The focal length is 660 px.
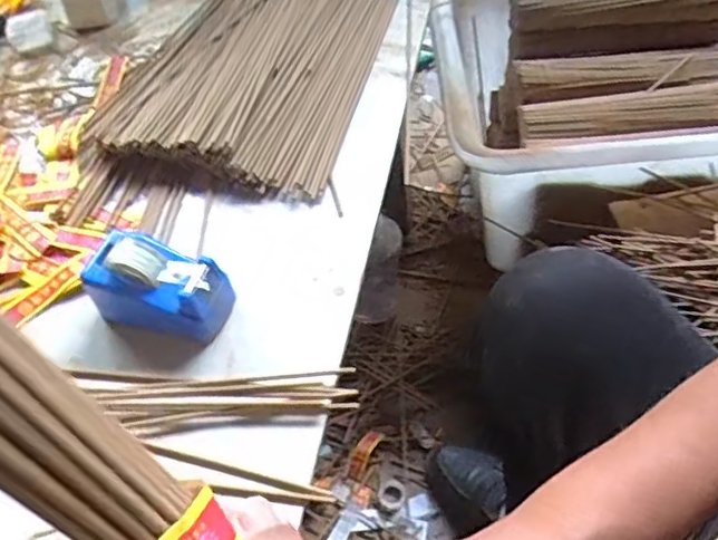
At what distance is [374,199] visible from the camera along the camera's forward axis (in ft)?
1.798

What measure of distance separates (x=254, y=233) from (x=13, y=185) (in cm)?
23.8

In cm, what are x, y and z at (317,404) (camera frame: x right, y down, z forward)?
(-2.9, 9.2, 45.3)

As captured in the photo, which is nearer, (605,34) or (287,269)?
(287,269)

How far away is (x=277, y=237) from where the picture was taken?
54.9 cm

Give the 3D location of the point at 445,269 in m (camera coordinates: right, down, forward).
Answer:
(0.135, -0.001, 1.040)

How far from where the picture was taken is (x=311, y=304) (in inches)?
20.16

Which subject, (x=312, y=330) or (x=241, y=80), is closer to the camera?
(x=312, y=330)

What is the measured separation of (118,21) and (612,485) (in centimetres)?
73.8

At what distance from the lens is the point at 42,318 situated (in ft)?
1.699

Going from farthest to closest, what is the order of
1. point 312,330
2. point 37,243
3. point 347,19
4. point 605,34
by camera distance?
point 605,34, point 347,19, point 37,243, point 312,330

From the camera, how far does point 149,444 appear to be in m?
0.445

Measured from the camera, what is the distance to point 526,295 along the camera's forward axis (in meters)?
0.486

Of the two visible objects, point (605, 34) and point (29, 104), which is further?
point (605, 34)

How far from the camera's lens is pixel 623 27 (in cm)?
95.7

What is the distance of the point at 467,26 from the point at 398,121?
494 millimetres

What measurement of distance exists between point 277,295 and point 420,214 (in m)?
0.592

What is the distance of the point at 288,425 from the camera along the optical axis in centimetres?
45.2

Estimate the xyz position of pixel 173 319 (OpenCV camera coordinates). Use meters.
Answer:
(-0.134, 0.036, 0.480)

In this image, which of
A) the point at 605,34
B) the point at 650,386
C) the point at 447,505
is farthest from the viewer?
the point at 605,34

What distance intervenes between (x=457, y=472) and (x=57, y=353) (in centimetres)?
50.3

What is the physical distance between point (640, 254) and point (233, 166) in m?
0.441

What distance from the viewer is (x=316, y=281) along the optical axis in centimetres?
52.1
